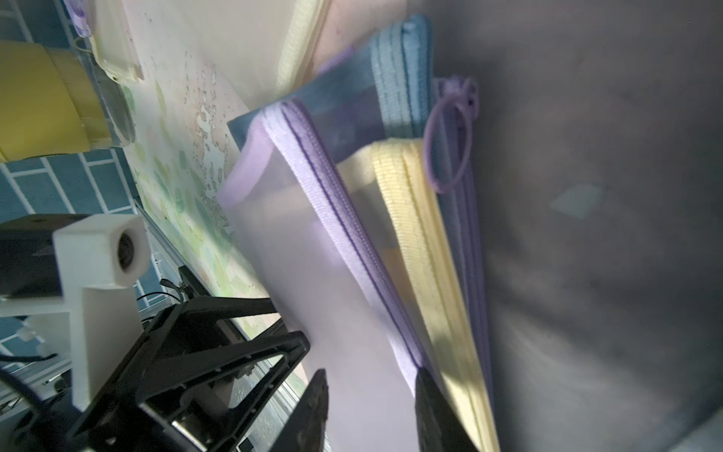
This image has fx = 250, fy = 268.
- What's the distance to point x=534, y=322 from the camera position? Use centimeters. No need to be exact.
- 9 centimetres
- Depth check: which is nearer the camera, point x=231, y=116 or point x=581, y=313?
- point x=581, y=313
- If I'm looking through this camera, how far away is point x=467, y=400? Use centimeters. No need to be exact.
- 9 centimetres
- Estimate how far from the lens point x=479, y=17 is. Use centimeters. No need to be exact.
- 7 centimetres
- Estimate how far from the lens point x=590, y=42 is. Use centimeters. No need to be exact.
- 6 centimetres
